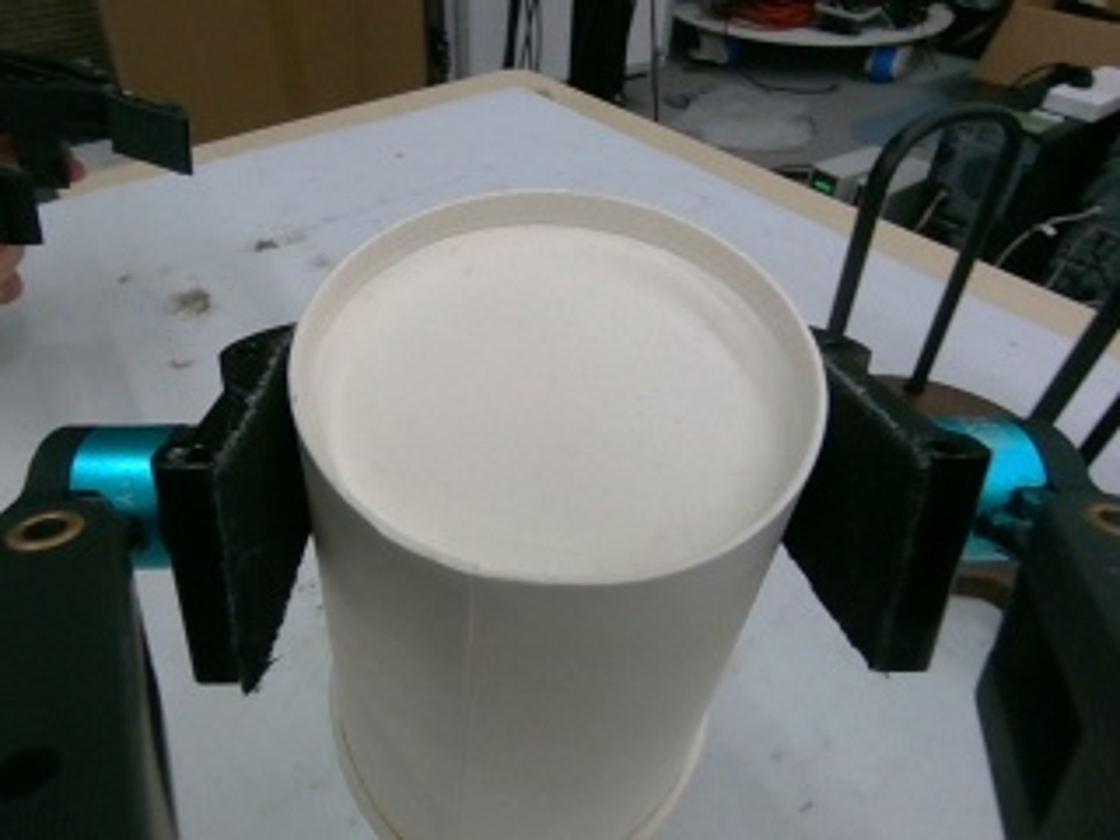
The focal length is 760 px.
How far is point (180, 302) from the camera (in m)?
0.40
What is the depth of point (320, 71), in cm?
178.8
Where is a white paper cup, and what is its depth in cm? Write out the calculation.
Location: (561, 393)
Edges: (313, 516), (785, 516)
Span in the image = 785 - 313 = 472 px
Actual span ≈ 5.1 cm
Depth = focal length * actual span / span in the image = 760 * 5.1 / 472 = 8.2 cm
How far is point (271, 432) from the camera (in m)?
0.09
